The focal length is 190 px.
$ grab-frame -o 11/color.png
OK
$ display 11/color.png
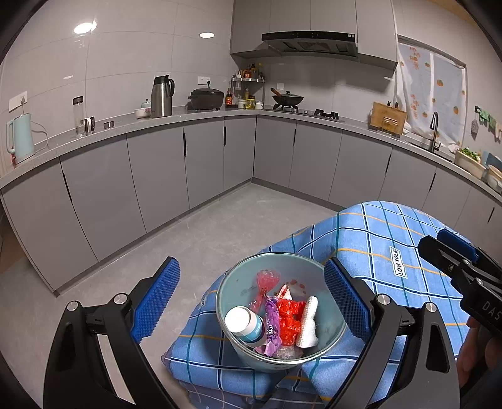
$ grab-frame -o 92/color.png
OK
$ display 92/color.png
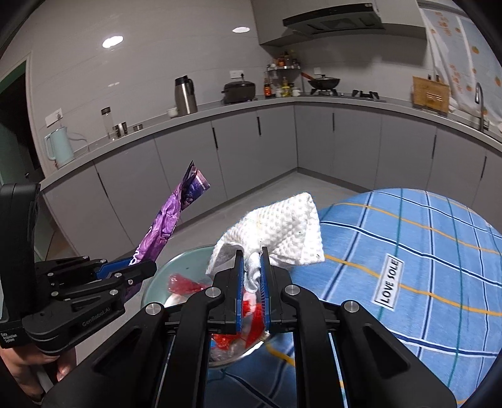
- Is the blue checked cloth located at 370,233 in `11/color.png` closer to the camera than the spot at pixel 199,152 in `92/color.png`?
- yes
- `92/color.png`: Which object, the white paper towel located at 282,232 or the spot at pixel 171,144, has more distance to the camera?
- the spot at pixel 171,144
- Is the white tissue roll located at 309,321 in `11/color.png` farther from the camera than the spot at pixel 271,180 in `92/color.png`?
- no
